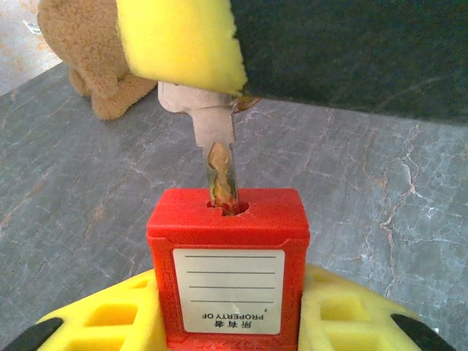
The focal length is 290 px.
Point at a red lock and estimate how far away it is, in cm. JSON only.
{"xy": [229, 272], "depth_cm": 7.1}
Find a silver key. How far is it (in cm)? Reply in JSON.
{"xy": [210, 109], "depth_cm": 6.8}
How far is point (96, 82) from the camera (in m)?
0.332
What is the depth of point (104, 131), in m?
0.378
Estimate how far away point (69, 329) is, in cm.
5.9
